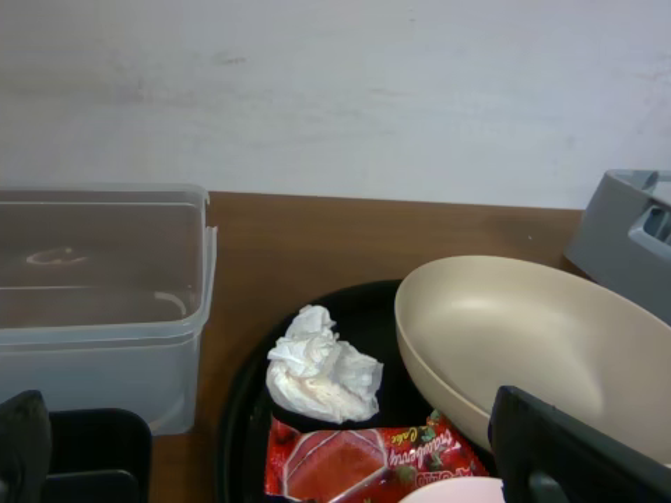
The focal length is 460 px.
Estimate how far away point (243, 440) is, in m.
0.28
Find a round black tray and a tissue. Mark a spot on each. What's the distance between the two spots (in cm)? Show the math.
Round black tray: at (358, 305), depth: about 40.8 cm
Tissue: at (323, 377), depth: about 29.6 cm
Difference across the image: about 5.5 cm
Depth difference = 40.8 - 29.6 = 11.2 cm
Distance = sqrt(difference across the image^2 + depth difference^2) = sqrt(5.5^2 + 11.2^2) = 12.5 cm
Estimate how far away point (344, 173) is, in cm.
62.2
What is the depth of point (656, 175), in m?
0.50
